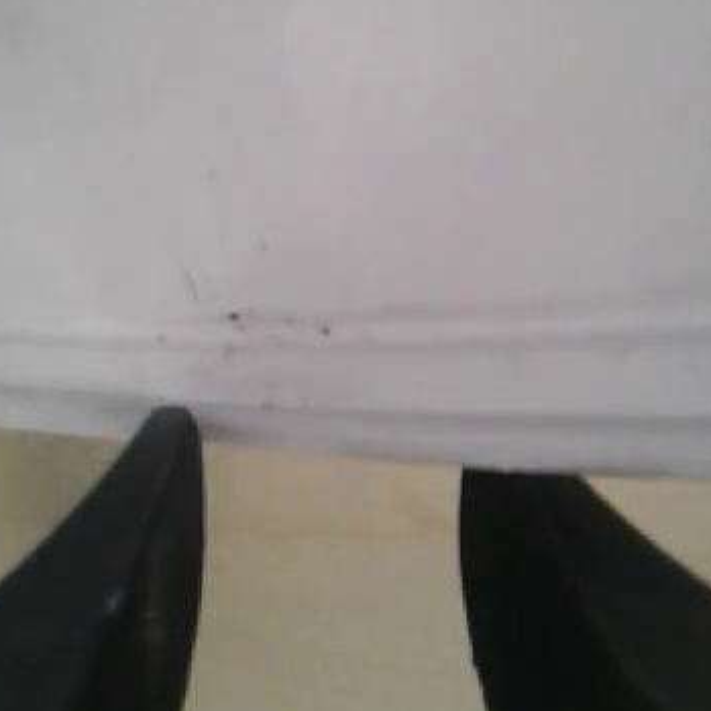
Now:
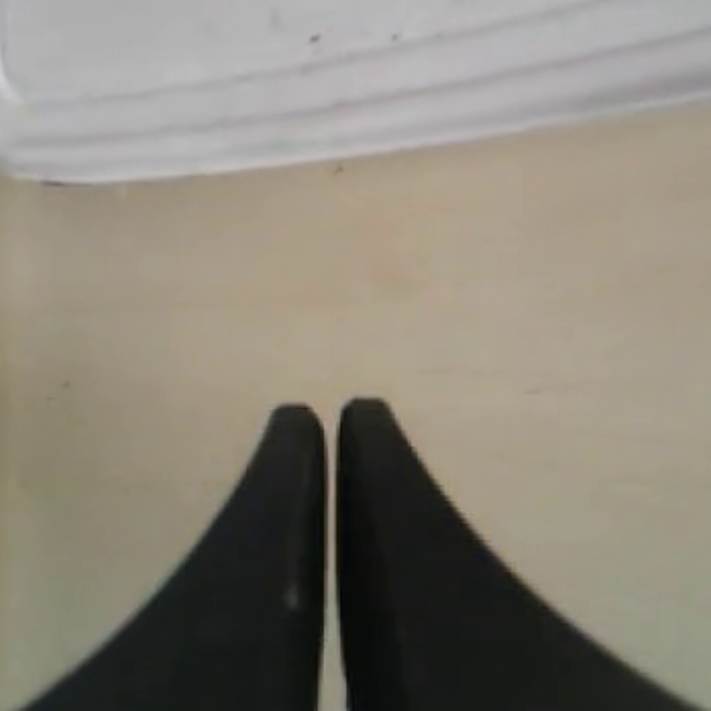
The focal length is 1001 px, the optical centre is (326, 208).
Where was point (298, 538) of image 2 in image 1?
on the gripper
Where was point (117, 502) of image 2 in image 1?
out of view
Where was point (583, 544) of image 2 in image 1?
out of view
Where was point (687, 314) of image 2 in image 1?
out of view
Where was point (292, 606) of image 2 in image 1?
on the gripper
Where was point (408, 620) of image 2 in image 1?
on the gripper
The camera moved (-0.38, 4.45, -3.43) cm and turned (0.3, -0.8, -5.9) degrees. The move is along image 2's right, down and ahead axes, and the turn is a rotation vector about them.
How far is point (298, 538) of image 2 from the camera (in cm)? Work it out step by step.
Same point in image 1: it moves with the camera, so can't triangulate
Depth by eye ≈ 8.6 cm
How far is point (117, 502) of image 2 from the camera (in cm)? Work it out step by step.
Same point in image 1: out of view, so can't triangulate
Depth by eye ≈ 27.2 cm
